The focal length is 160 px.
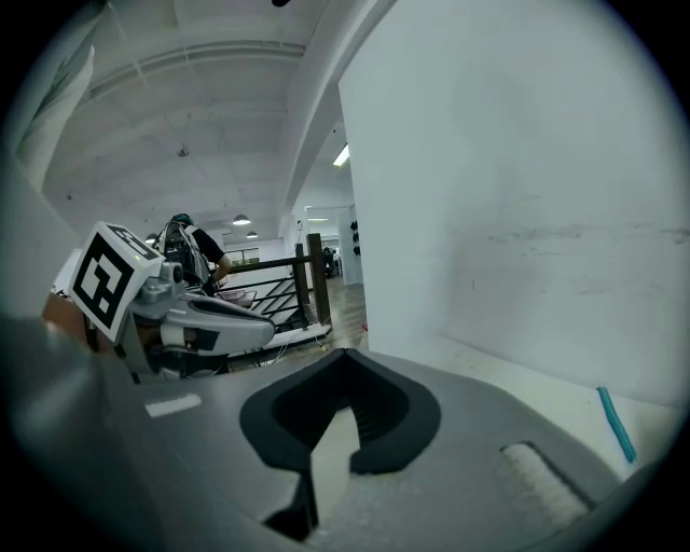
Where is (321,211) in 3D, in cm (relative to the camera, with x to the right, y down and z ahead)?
(-63.6, -171.8, 434.3)

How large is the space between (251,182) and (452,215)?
17.665ft

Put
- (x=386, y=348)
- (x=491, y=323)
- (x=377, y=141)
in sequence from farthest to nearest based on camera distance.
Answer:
(x=386, y=348), (x=377, y=141), (x=491, y=323)

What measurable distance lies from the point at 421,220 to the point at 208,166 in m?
4.755

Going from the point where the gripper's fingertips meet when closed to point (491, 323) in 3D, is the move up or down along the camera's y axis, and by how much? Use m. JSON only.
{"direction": "down", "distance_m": 0.066}

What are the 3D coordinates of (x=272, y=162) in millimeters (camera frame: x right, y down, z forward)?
(-1789, -2755, 3385)

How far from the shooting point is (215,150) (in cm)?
236.6

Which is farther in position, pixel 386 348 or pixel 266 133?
pixel 266 133

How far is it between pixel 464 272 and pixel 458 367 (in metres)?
0.228

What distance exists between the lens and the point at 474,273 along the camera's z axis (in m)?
0.333

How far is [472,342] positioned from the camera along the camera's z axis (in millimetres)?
344

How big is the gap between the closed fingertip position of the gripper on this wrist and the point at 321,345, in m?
1.809

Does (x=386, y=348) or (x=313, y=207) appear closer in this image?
(x=386, y=348)

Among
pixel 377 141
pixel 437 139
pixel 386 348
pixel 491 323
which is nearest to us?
pixel 491 323

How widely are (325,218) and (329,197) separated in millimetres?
581

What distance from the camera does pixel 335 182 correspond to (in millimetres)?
3884

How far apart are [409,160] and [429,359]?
577 millimetres

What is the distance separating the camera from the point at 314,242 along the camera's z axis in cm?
183.4

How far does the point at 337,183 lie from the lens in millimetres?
3915

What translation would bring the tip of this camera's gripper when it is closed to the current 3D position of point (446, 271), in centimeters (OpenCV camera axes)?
(28.5, -6.0, 29.8)

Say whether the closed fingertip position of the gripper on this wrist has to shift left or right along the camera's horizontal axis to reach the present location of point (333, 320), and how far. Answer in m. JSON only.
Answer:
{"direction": "left", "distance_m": 0.156}

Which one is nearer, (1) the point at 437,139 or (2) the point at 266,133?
(1) the point at 437,139

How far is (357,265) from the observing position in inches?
177.32

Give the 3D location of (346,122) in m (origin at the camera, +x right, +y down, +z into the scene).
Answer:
(0.010, -0.805, 0.685)

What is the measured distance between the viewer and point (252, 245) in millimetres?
5900

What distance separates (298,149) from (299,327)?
6.964 feet

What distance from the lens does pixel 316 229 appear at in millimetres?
4465
